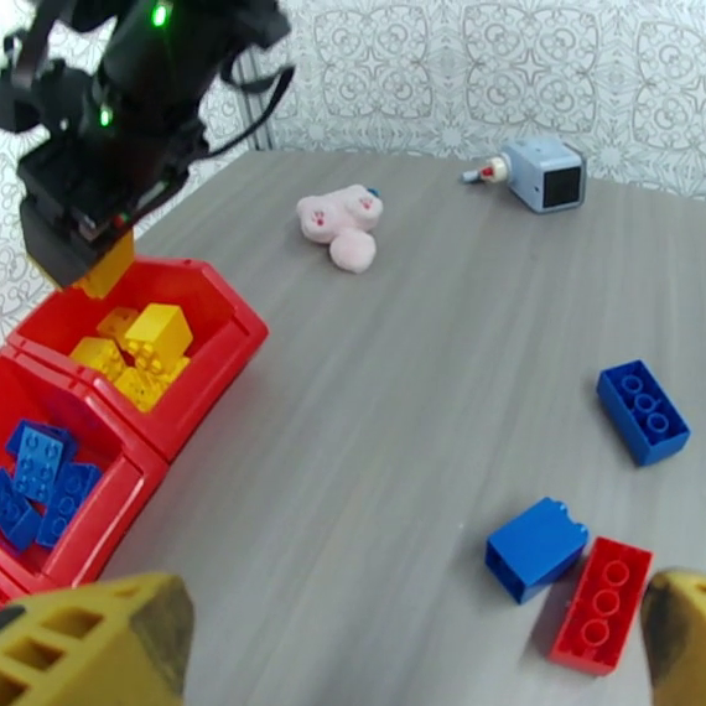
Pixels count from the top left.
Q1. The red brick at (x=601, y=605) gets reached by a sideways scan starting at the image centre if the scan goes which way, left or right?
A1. Right

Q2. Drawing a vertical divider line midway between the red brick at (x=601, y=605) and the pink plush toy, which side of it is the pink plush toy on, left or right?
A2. Left

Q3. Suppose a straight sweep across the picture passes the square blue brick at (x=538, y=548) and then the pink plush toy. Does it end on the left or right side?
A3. Left

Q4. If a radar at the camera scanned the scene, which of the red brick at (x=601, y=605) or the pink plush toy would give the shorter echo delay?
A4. The red brick

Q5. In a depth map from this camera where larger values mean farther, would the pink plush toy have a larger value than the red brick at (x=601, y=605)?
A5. Yes

